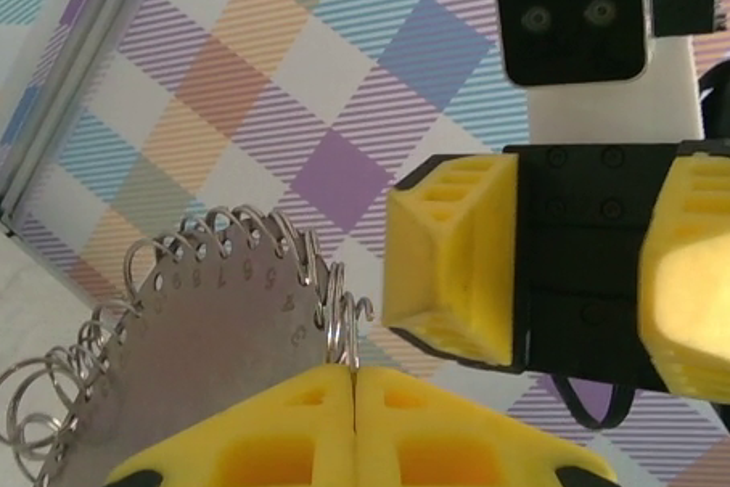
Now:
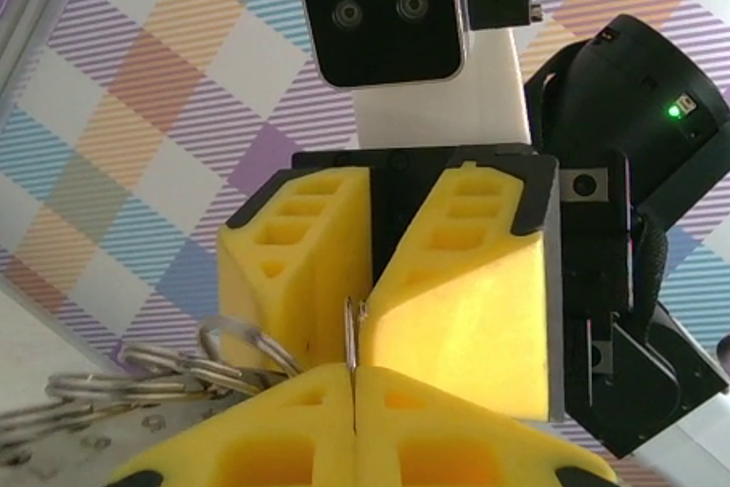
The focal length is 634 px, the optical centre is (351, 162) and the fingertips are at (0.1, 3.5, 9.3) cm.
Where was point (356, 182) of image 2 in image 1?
[505, 167]
